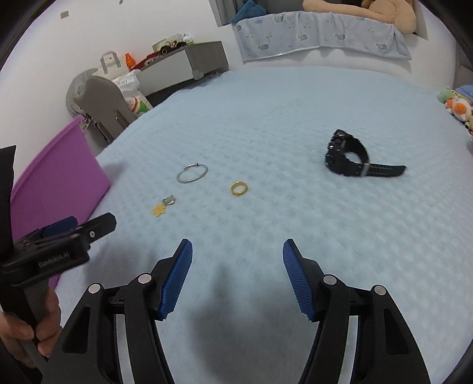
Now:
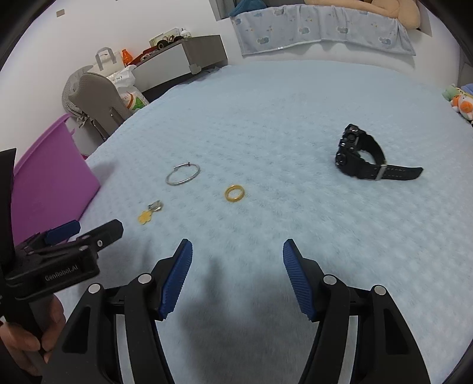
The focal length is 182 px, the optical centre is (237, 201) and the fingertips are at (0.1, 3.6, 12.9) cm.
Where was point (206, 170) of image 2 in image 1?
[214, 169]
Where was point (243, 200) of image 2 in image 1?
[247, 194]
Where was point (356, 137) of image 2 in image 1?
[343, 141]
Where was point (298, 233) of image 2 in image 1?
[292, 220]
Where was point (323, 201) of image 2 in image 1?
[314, 194]
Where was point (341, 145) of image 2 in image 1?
[329, 147]
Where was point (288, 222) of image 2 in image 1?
[284, 211]
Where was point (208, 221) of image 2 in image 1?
[217, 212]
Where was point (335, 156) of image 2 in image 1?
[325, 157]
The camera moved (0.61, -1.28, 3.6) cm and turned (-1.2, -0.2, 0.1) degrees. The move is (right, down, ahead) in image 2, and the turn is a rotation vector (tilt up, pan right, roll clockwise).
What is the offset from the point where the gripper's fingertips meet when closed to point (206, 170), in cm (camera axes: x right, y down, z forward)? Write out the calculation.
In image 1: (214, 169)
Lens distortion: small
With the camera's turn undone = (214, 169) rotated by (1.2, 0.2, -0.1) degrees = (214, 165)
Parallax in x = 214 - 206 = 8 px, too small to triangulate
Estimated depth ≈ 24.6 cm
Right of the camera ≈ -4.3 cm
Down from the camera ≈ -4.3 cm
Offset = (right, down, depth) - fingertips = (-4.3, -4.3, 24.6) - (0.1, 3.6, 12.9) = (-4.4, -7.9, 11.7) cm
Is that point where the fingertips would close? no
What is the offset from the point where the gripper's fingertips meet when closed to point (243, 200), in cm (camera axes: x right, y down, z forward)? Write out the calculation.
In image 1: (247, 194)
Lens distortion: small
With the camera's turn undone = (247, 194) rotated by (1.2, 0.2, -0.1) degrees = (248, 190)
Parallax in y = 190 - 200 = -10 px
Pixels from centre = 190 - 201 = -11 px
Depth = (focal length * move down - pixels from centre * move ahead) / parallax = (182 * (-1.28) - (-11) * 3.6) / (-10) = (-232.96 - (-39.6)) / (-10) = -193.36 / (-10) = 19.3 cm
Right of the camera = (x - centre x) * depth / focal length = (243 - 237) * 19.3 / 182 = 0.6 cm
Down from the camera = (y - centre y) * depth / focal length = (200 - 201) * 19.3 / 182 = -0.1 cm
Offset = (right, down, depth) - fingertips = (0.6, -0.1, 19.3) - (0.1, 3.6, 12.9) = (0.5, -3.7, 6.4) cm
Is that point where the fingertips would close? no
